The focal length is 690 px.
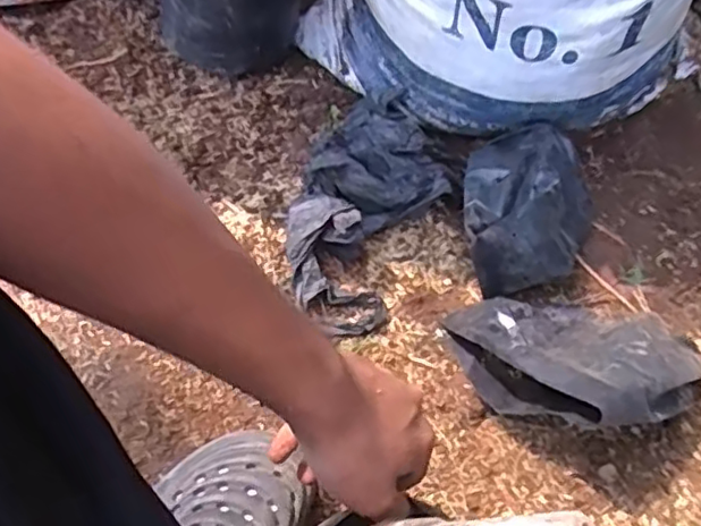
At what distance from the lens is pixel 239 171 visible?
0.73m

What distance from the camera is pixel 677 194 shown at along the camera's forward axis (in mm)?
781

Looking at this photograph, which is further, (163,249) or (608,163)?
(608,163)

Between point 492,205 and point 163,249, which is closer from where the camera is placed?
point 163,249

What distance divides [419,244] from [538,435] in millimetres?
228

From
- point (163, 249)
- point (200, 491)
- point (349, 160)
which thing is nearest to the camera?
point (163, 249)

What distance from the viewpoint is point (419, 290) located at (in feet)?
2.29

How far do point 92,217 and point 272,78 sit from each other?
1.875 feet

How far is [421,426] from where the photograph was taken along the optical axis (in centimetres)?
39.7

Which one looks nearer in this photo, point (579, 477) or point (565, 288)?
point (579, 477)

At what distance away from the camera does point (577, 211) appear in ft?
2.35

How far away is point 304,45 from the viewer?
798 mm

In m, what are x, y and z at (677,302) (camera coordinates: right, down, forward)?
(0.349, 0.042, 0.732)

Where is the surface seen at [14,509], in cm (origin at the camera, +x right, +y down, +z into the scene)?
(-11.8, 8.7, 24.1)

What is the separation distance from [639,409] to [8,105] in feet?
1.47

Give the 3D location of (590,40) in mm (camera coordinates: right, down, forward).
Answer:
(218, -203, 625)

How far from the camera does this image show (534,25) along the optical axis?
0.61 m

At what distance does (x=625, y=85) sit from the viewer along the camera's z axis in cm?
70.2

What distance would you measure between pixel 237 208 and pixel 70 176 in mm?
486

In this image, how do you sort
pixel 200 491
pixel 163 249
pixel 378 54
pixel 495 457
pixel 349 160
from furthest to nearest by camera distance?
pixel 378 54
pixel 349 160
pixel 495 457
pixel 200 491
pixel 163 249

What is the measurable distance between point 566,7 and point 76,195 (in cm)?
50.3

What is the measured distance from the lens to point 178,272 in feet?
0.86

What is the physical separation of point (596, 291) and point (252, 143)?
1.305ft
